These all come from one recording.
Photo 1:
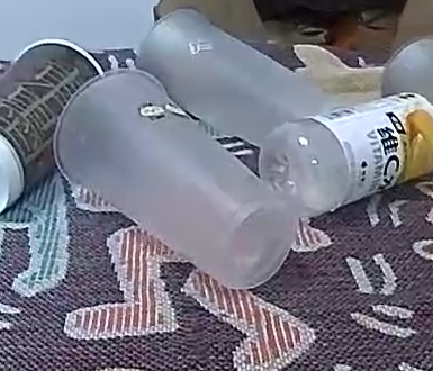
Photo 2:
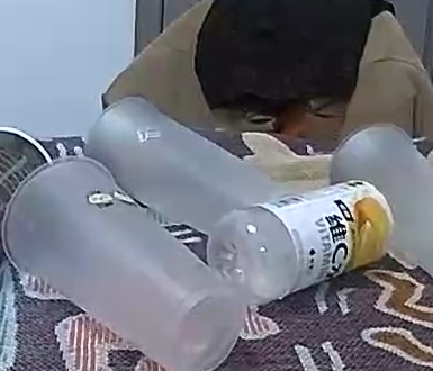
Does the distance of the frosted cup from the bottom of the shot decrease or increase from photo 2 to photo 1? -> increase
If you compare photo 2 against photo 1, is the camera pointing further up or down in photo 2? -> up
